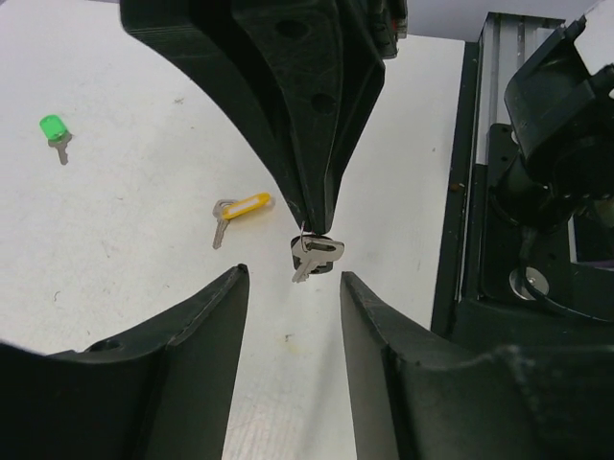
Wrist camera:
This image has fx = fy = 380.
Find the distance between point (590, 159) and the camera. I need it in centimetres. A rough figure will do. Approximately 23 cm.
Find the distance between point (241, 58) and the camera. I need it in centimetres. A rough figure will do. Approximately 11 cm.
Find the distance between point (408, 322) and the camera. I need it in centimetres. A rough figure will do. Approximately 9 cm.
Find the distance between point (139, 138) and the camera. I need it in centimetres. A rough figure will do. Approximately 42 cm.
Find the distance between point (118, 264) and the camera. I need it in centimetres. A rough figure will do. Approximately 34 cm.
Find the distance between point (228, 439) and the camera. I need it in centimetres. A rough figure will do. Approximately 27 cm.
